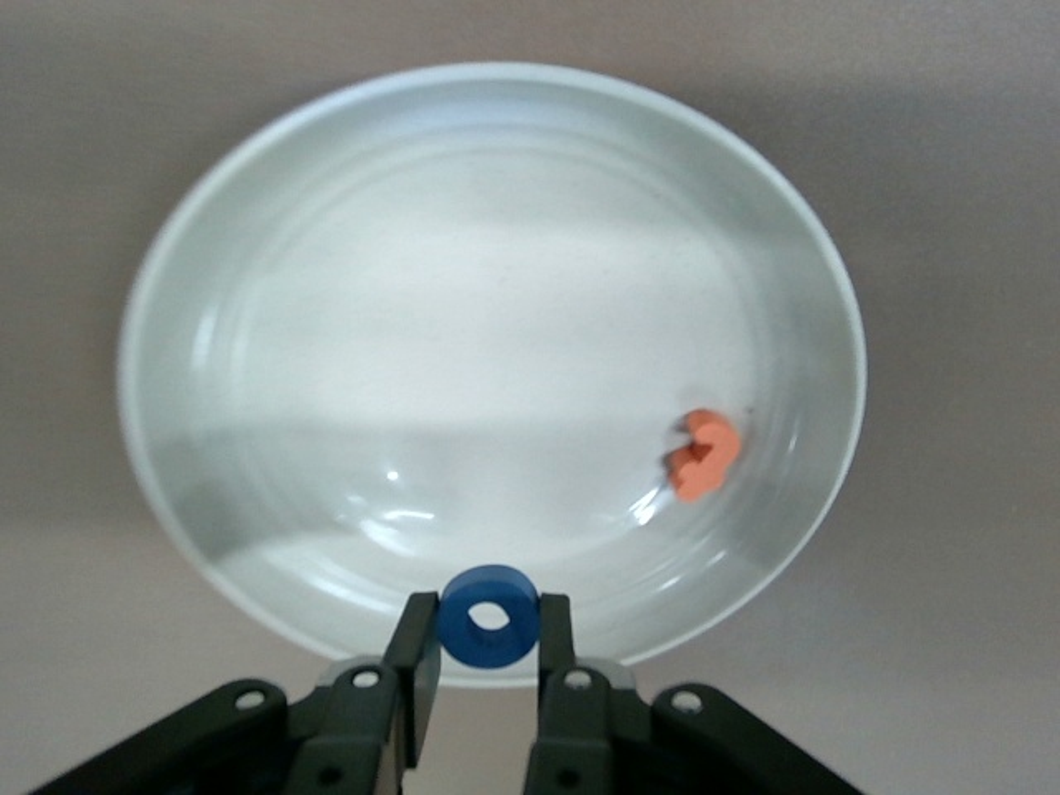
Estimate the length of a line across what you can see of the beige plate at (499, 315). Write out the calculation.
Real span ≈ 18.7 cm
Edge pixels: (120, 355), (865, 368)
Span in pixels = √((865 − 120)² + (368 − 355)²) = 745 px
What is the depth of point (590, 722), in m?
0.105
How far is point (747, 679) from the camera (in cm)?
27.5
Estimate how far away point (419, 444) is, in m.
0.201
